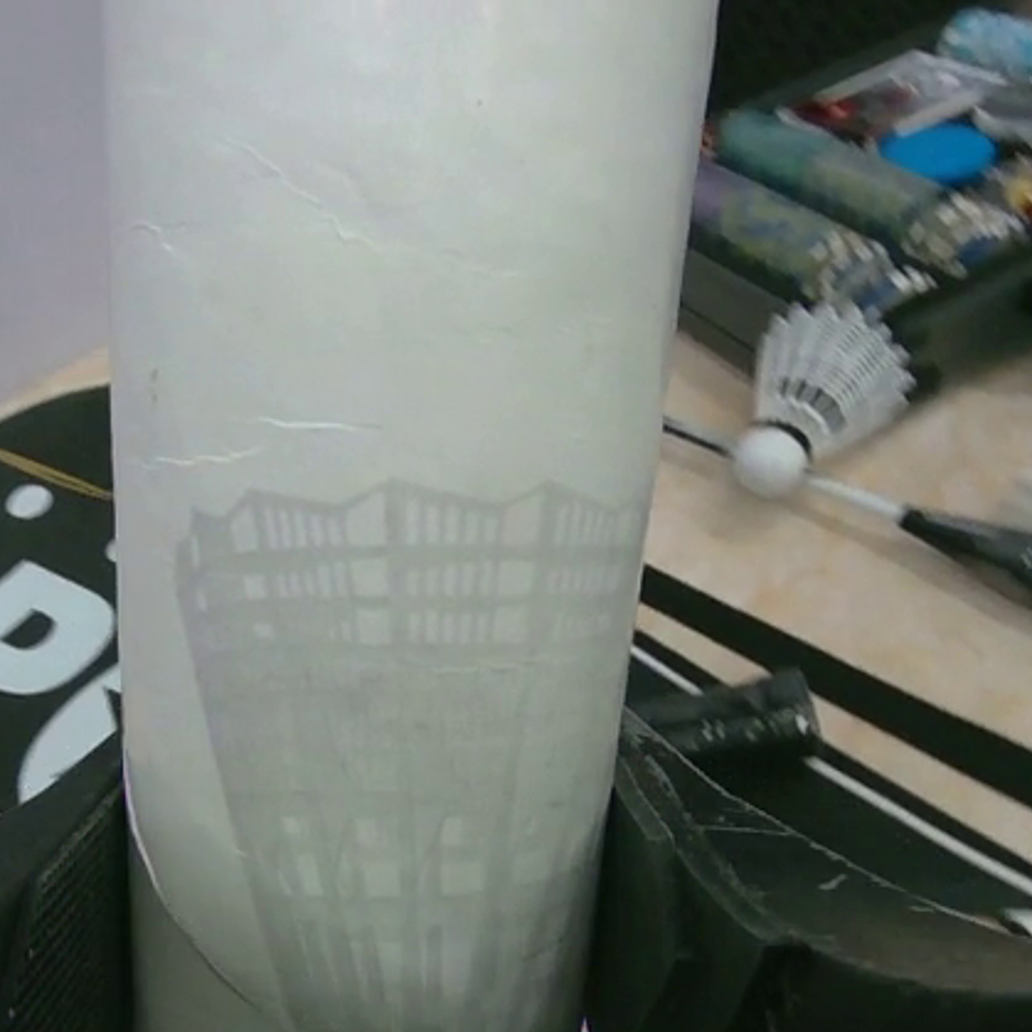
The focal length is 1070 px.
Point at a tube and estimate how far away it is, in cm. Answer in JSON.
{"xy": [407, 493], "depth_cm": 8.3}
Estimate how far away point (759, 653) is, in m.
0.397
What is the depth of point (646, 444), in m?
0.094
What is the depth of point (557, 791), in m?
0.095
